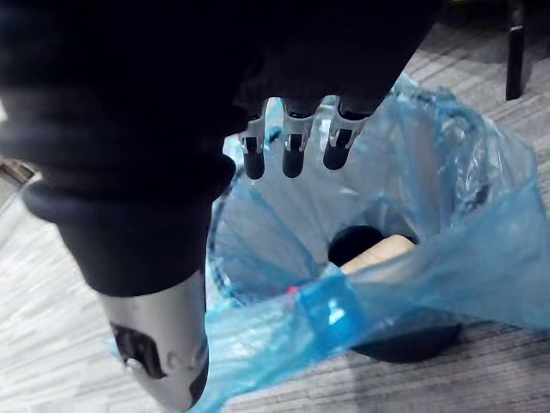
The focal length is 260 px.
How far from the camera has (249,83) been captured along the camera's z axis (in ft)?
0.20

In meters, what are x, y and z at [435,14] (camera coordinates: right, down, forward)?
(0.046, -0.057, 0.073)

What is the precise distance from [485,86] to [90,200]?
652mm

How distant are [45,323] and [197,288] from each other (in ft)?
3.87

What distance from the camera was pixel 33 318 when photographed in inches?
37.70

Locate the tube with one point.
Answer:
(378, 253)

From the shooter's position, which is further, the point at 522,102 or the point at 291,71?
the point at 522,102

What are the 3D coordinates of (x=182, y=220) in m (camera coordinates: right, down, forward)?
(-0.021, 0.001, 0.062)

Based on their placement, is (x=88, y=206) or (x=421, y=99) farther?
(x=421, y=99)

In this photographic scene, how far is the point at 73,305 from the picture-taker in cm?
87.7

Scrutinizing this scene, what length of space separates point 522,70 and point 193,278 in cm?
65.2

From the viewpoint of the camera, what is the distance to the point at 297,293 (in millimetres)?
201

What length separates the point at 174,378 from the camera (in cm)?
8.1

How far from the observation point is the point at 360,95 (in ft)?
0.26

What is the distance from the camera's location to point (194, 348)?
8.4 centimetres

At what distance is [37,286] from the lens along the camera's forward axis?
3.575ft

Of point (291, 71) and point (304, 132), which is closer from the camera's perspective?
point (291, 71)
